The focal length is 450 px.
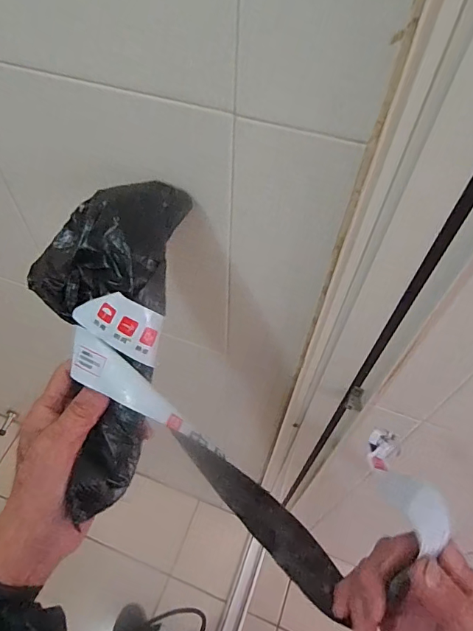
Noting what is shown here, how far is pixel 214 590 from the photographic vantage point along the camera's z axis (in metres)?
1.237

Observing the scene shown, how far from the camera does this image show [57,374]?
34.4 cm

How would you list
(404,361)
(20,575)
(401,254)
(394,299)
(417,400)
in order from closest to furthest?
1. (20,575)
2. (401,254)
3. (394,299)
4. (404,361)
5. (417,400)

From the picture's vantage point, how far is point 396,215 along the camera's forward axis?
330 millimetres

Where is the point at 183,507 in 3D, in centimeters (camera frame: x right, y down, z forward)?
(-16.6, 58.8, 132.7)

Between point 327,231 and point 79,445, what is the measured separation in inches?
9.86

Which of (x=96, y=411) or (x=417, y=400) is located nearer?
(x=96, y=411)

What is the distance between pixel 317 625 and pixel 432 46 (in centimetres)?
138.2

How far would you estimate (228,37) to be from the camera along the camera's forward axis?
279 mm

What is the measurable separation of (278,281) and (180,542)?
1138 millimetres

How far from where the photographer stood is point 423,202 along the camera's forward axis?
31.5 centimetres

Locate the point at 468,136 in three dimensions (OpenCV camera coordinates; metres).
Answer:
(0.131, -0.101, 0.272)

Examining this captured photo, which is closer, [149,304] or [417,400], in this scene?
[149,304]

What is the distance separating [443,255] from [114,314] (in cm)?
24.3

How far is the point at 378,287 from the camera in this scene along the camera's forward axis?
1.281 feet

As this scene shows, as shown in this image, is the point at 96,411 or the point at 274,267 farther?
the point at 274,267

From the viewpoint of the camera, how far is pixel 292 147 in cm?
32.5

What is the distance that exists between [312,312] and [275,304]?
38mm

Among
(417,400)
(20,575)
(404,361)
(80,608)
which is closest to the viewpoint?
(20,575)

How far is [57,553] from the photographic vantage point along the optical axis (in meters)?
0.304

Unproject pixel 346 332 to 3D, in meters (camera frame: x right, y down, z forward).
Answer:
(0.107, 0.018, 0.453)

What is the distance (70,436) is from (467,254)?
0.309 metres

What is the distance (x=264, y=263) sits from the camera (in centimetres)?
42.5
